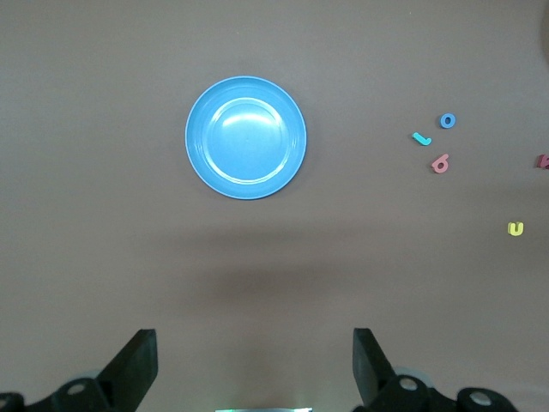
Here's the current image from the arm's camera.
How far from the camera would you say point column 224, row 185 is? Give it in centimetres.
~56.9 cm.
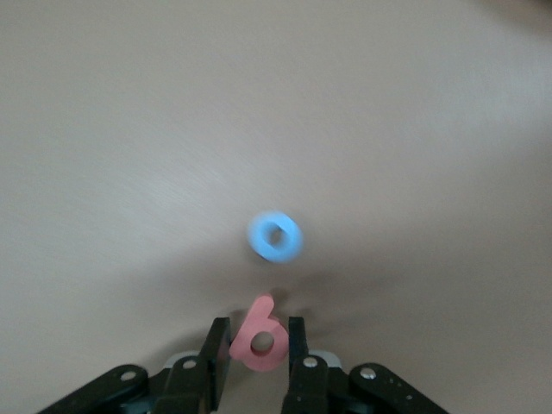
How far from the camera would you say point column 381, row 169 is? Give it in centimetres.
~19.1 cm.
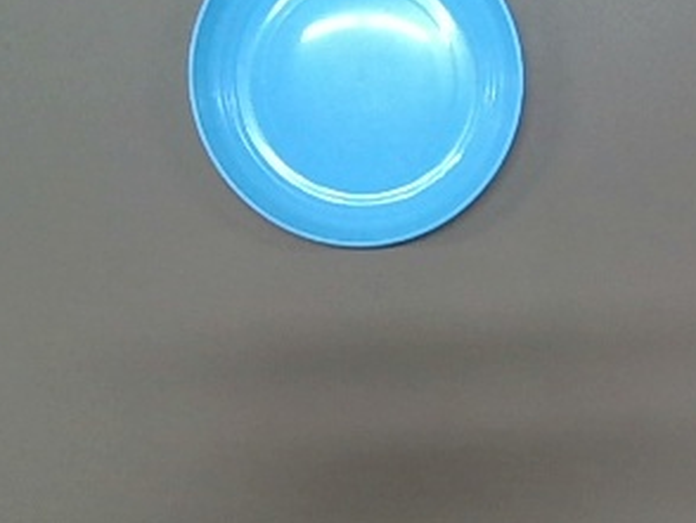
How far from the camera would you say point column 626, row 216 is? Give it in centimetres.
~56.4 cm.
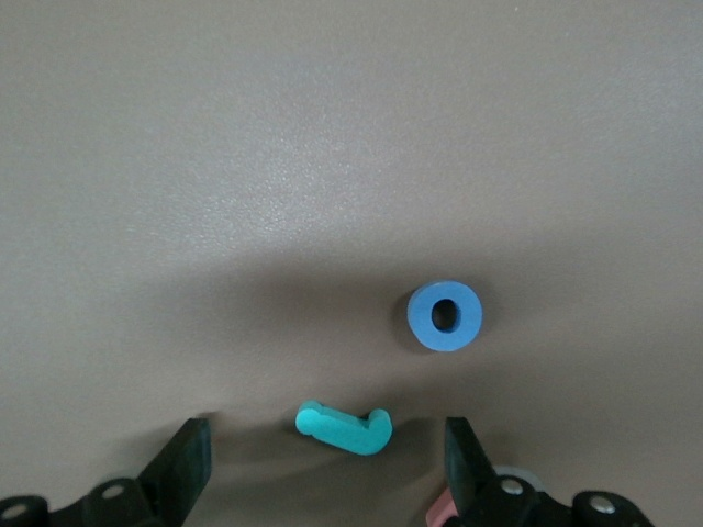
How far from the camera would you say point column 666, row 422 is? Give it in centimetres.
~16.0 cm.
